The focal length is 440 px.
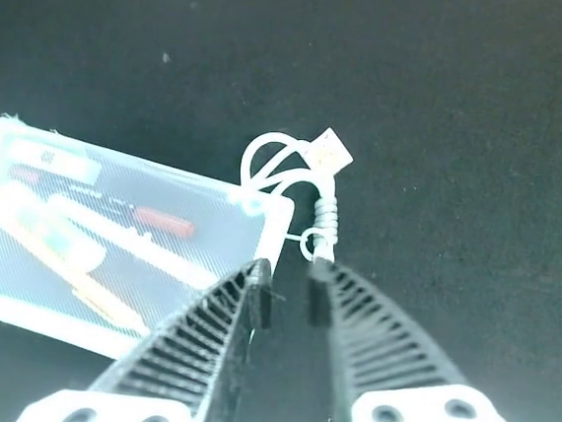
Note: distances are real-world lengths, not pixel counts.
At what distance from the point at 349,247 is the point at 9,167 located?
25.4 cm

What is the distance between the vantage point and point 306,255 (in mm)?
303

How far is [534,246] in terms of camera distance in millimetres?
300

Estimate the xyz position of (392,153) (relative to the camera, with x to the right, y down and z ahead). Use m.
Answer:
(0.084, -0.043, 0.328)

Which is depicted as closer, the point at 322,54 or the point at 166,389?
the point at 166,389

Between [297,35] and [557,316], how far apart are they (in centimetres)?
28.5

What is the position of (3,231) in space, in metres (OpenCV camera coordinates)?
(-0.192, 0.014, 0.320)

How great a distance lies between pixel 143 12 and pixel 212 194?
183mm

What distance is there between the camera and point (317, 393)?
27.6 centimetres

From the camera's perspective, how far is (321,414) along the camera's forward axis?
0.272 metres

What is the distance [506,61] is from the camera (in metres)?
0.352

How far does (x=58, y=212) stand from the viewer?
0.322 m

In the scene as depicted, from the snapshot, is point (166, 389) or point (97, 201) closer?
point (166, 389)

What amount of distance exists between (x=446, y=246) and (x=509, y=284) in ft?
0.155

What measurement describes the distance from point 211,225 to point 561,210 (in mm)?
248

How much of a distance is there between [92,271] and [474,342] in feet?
0.837

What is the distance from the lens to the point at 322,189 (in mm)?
316

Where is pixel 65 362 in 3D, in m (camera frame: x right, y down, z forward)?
(-0.135, 0.095, 0.290)

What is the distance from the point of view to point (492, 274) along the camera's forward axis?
29.5 cm

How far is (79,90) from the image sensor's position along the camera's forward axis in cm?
36.1

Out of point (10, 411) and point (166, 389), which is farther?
point (10, 411)
